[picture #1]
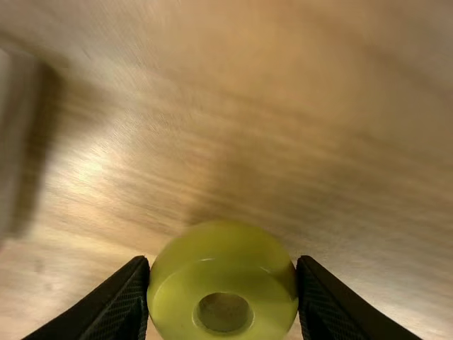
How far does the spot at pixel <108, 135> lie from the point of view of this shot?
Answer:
10.8 cm
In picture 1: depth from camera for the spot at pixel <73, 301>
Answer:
13.3 cm
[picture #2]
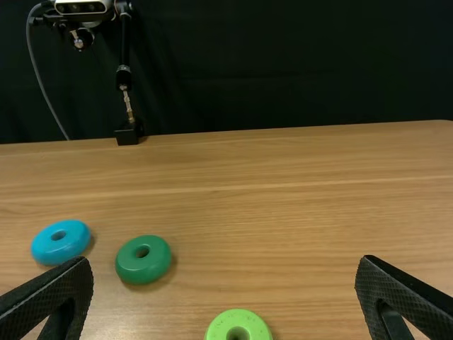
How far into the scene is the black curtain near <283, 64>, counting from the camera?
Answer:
66.0 cm
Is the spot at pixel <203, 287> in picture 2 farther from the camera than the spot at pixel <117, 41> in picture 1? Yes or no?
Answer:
yes
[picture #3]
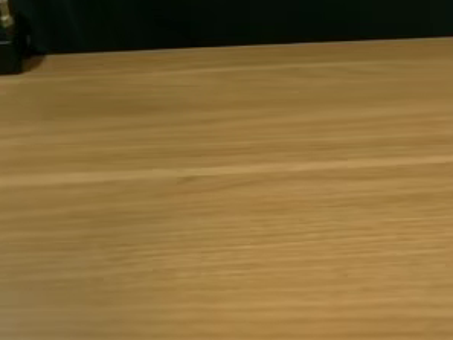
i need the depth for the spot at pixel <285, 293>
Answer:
32.7 cm
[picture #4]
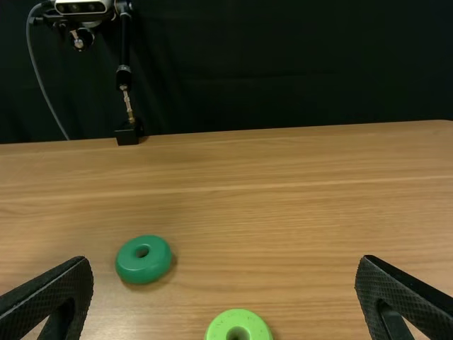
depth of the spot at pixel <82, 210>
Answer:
39.8 cm
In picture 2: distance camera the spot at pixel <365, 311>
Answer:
8.8 cm
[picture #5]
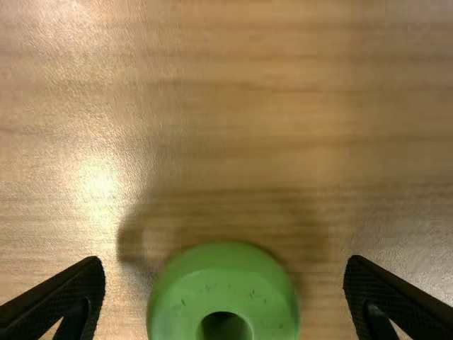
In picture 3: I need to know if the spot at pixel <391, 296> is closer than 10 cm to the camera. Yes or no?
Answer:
no
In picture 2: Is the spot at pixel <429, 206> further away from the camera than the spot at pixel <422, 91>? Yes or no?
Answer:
no
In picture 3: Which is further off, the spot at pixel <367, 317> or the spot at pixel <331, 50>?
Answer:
the spot at pixel <331, 50>
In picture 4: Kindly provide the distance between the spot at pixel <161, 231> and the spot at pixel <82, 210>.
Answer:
13.6 cm
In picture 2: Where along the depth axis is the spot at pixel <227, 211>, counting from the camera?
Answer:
37.4 cm
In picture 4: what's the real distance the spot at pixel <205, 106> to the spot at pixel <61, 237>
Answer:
47.3 cm
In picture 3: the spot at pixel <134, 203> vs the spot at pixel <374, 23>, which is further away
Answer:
the spot at pixel <374, 23>
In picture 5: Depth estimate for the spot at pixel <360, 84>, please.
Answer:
9.0 cm
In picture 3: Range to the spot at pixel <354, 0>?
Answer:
70.9 cm
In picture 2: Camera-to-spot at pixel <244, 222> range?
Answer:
35.2 cm
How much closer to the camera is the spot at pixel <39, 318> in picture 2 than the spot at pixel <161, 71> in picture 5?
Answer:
2.1 cm
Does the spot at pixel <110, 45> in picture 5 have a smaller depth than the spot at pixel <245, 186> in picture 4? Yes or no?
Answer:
yes
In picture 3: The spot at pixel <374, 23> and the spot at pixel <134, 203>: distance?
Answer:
45.6 cm
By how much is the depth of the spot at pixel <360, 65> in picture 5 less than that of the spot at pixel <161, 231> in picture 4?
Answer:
25.9 cm
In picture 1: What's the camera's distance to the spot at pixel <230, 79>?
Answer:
10.1 cm
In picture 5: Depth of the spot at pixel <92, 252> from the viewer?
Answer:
10.6 cm
